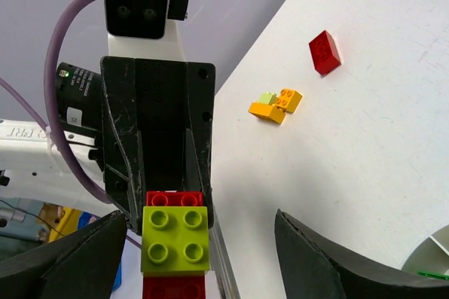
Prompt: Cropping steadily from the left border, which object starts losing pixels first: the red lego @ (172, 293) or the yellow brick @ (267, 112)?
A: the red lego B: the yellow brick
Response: A

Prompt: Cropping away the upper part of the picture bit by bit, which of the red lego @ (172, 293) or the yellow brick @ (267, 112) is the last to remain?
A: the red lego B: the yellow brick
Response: A

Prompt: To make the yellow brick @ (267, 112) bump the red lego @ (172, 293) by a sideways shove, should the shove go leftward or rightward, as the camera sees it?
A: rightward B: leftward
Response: B

